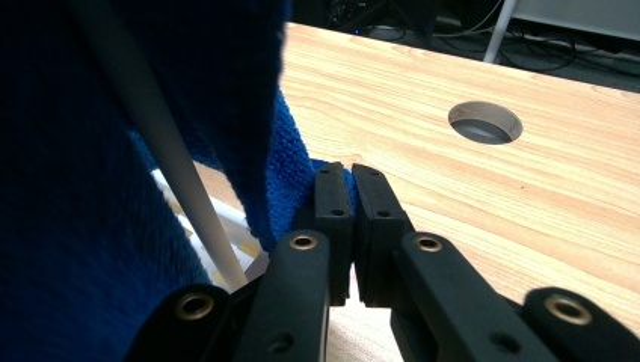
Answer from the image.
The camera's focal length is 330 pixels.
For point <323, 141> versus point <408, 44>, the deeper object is point <408, 44>.
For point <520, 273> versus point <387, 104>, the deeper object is point <387, 104>.
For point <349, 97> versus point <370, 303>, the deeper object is point <349, 97>.
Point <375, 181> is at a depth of 9.9 cm.
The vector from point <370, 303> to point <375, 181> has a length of 3.5 cm.
